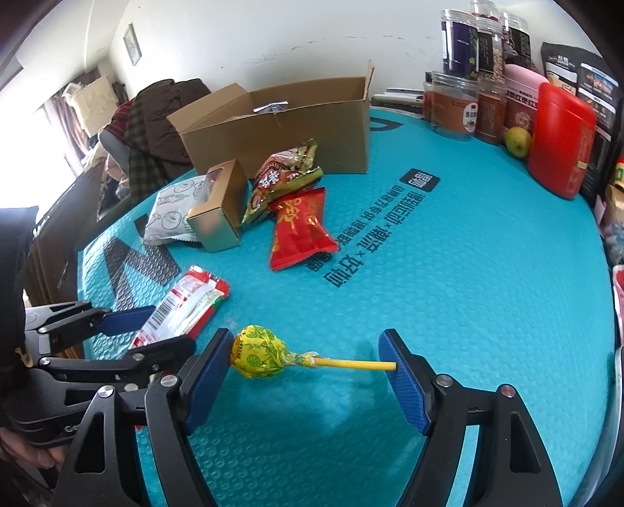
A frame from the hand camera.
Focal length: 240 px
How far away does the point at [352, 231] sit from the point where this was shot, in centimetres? Approx. 19.7cm
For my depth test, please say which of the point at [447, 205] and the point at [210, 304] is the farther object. The point at [447, 205]
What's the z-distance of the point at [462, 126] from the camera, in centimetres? Approx. 27.2cm
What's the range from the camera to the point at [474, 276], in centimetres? Approx. 14.7cm
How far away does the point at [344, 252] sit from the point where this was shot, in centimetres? Approx. 18.4cm
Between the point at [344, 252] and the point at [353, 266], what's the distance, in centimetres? Approx. 1.6cm
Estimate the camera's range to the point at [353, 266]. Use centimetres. Approx. 17.4cm
